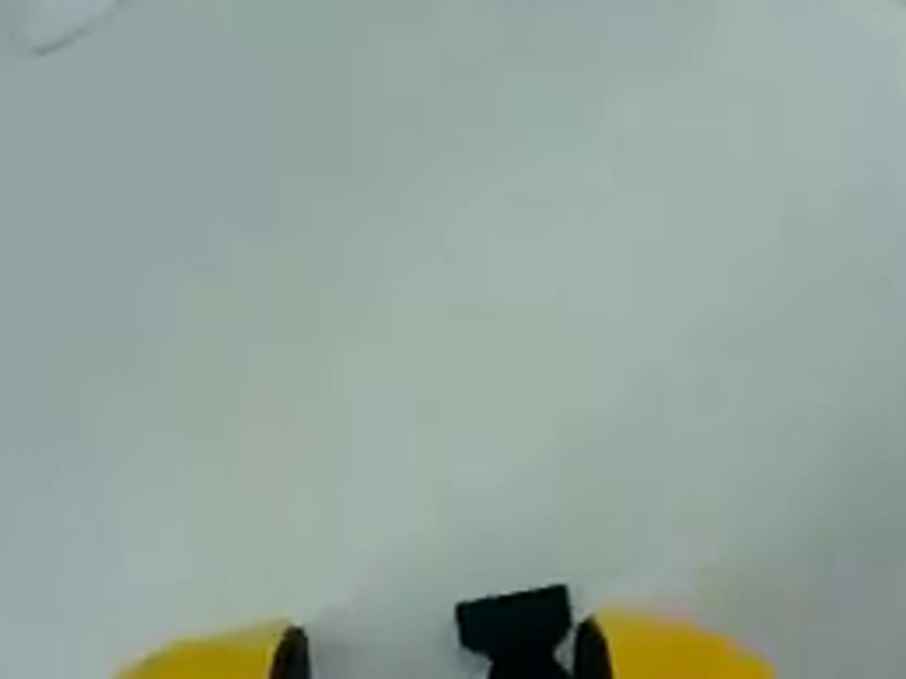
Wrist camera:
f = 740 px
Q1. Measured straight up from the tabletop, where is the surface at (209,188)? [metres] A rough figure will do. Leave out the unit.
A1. 0.00

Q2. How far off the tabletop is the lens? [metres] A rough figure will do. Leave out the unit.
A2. 0.14

